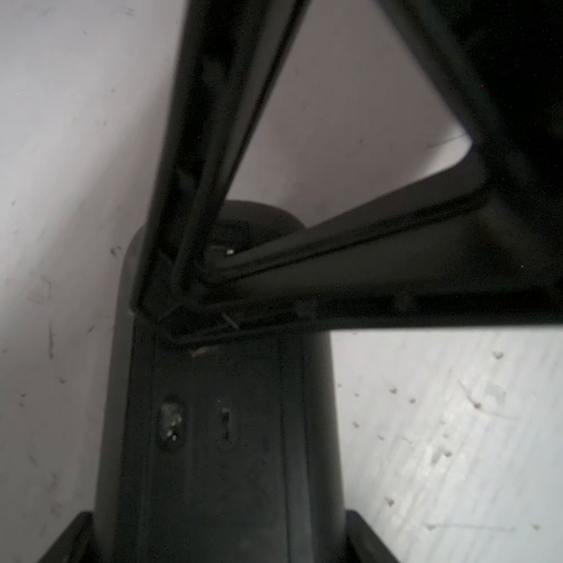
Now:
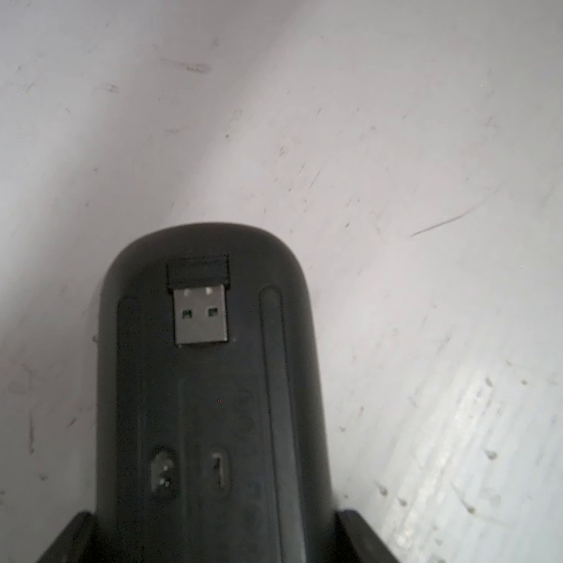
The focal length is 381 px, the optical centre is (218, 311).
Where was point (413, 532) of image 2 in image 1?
[420, 427]
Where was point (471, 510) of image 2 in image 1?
[478, 405]
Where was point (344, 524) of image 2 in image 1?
on the gripper
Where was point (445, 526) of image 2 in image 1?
[452, 421]
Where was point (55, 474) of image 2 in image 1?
[74, 377]
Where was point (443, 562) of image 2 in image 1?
[449, 454]
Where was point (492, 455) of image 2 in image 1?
[498, 355]
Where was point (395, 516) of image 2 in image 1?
[403, 414]
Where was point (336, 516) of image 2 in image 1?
on the gripper
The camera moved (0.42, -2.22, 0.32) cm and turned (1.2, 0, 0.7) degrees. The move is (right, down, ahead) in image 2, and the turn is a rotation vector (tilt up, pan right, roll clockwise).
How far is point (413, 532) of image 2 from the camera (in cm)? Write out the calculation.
Match in image 1: (420, 427)
Lens distortion: small, but non-square pixels can throw off triangulation
Depth by eye ≈ 9.6 cm
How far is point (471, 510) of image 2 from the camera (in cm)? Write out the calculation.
Match in image 1: (478, 405)
Lens distortion: small, but non-square pixels can throw off triangulation
Depth by eye ≈ 9.5 cm
